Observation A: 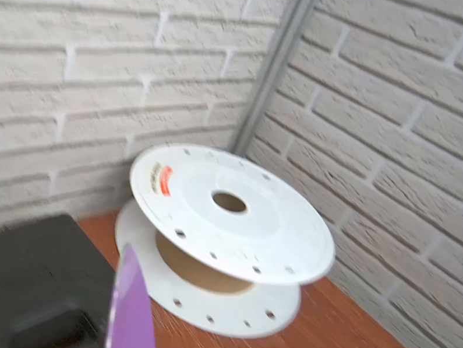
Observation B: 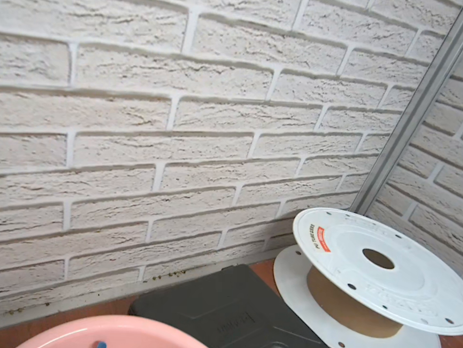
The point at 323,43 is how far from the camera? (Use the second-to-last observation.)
763 mm
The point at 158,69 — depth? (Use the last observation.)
392 mm
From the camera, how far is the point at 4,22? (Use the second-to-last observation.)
400 mm
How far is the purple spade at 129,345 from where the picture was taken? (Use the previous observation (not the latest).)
105 mm
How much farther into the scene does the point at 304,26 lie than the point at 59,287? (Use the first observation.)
379 mm
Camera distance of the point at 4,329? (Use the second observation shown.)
375 mm
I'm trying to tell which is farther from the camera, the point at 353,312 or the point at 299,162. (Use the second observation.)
The point at 299,162
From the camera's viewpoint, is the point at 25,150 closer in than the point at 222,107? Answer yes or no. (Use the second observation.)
Yes
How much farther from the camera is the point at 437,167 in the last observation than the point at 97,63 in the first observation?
264 mm
